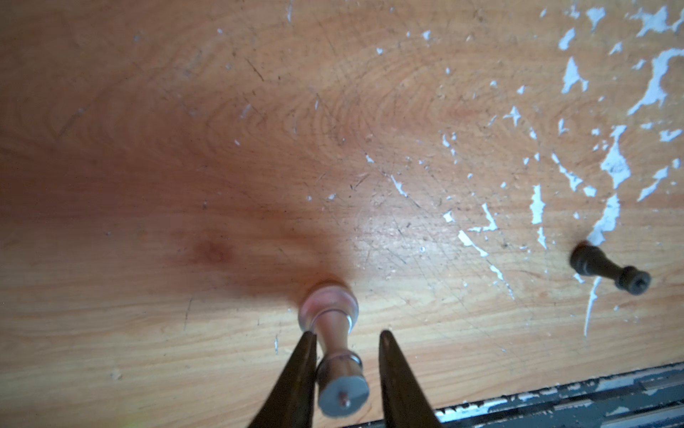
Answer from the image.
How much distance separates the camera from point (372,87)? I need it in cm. Approximately 10.0 cm.
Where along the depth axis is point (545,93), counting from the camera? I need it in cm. Approximately 11.2 cm.
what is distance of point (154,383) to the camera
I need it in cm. Approximately 12.0 cm.
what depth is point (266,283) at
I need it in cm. Approximately 11.5 cm.
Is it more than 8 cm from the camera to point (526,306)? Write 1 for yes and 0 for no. 1
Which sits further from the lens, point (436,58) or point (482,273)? Point (482,273).
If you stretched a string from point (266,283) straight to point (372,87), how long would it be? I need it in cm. Approximately 9.6 cm.
